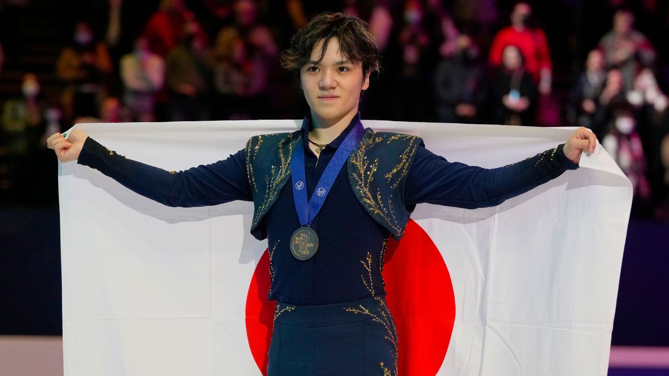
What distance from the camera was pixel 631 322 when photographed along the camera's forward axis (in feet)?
26.4

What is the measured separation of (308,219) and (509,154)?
1106 mm

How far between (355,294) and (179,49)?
29.6ft

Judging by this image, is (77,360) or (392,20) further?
(392,20)

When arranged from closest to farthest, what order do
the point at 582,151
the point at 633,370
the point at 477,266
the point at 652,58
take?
the point at 582,151, the point at 477,266, the point at 633,370, the point at 652,58

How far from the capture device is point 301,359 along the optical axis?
4242mm

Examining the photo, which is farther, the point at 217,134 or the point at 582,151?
the point at 217,134

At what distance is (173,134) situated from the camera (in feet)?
17.7

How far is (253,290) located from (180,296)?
27 cm

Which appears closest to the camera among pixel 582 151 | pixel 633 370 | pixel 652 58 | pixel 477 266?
pixel 582 151

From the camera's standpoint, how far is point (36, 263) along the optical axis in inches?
322

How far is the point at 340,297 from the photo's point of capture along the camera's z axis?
4305 millimetres

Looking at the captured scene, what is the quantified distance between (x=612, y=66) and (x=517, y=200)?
754 centimetres

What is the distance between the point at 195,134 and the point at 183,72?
25.4ft

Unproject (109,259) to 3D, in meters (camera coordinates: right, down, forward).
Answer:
(-0.82, 0.26, 5.38)

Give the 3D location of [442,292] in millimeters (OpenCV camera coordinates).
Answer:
(389, 377, 5316)

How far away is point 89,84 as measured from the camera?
13375mm

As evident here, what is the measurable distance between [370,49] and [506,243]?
3.36ft

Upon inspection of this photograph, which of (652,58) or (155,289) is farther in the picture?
(652,58)

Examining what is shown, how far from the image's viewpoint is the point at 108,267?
538 cm

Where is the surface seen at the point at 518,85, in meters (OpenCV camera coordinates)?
(1.52, -0.85, 12.24)

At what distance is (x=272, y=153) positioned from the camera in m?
4.64

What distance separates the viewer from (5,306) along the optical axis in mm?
8133
